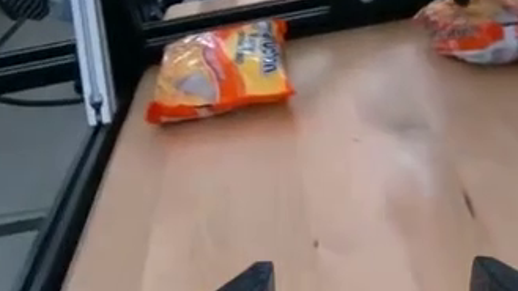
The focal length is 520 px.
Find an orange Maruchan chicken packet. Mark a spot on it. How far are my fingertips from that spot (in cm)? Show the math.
Where the fingertips would meet: at (373, 290), depth ≈ 10.9 cm
Orange Maruchan chicken packet: at (222, 74), depth ≈ 39.8 cm
Ahead = object depth − fingertip depth = 39.8 − 10.9 = 28.9 cm
Right of the fingertips ≈ -8.9 cm
Down from the fingertips ≈ -11.8 cm
Total distance = √(ahead² + right² + down²) = √(28.9² + (-8.9)² + (-11.8)²) = 32.5 cm
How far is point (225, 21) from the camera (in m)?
0.522
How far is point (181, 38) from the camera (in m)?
0.504
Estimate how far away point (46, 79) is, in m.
0.486
